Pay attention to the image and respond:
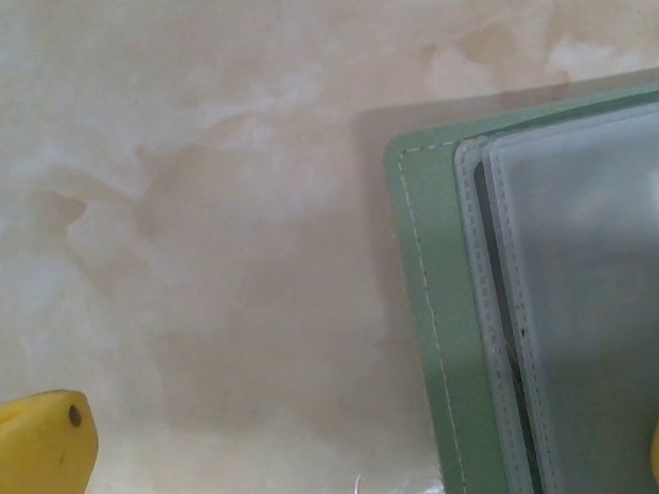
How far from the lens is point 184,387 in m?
0.123

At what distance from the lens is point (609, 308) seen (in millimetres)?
94

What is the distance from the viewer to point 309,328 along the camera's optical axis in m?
0.115

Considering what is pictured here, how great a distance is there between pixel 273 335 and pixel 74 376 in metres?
0.048

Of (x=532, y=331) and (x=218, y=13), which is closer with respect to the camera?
(x=532, y=331)

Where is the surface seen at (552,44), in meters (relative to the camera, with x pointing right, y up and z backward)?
(0.040, 0.037, -0.098)

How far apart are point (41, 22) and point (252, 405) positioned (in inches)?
3.75

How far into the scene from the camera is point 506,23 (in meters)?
0.100

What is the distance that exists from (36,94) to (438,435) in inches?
4.40

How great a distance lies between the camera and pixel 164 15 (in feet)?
0.389

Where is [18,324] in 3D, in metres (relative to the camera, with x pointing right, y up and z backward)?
(-0.070, -0.017, -0.134)

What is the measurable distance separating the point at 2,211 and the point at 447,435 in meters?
0.108

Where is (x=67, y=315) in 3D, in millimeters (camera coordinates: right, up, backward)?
(-58, -15, -130)

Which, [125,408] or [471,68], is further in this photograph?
[125,408]

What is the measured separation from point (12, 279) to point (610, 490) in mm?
131

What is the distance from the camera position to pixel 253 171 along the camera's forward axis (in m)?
0.116

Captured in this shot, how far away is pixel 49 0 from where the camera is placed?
12.6 cm

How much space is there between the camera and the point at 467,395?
0.323 feet

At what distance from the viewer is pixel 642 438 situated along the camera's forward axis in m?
0.096

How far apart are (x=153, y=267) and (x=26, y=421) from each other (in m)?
0.045
